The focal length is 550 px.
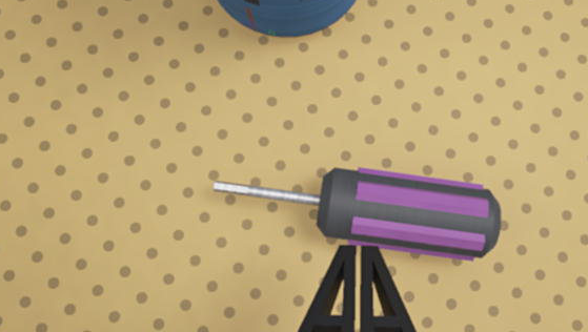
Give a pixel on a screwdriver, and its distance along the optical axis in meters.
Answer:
(398, 211), 0.152 meters

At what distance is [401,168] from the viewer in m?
0.174

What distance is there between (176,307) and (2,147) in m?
0.073

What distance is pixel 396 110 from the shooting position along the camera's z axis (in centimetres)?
17.7

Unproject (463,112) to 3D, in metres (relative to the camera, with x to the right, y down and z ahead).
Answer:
(0.055, -0.017, 0.176)

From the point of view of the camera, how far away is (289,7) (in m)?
0.154

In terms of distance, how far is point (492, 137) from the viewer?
0.571 ft

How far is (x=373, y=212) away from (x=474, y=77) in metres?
0.062

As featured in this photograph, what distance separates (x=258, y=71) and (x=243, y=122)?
0.057ft

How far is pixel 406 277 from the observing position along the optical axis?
0.170m

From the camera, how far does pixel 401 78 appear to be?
0.584 feet

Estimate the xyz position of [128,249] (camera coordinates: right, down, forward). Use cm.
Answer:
(-5.0, 2.5, 17.6)

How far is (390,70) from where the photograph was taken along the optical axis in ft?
0.586

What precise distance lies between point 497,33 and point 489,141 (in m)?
0.037

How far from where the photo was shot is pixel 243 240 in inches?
6.86
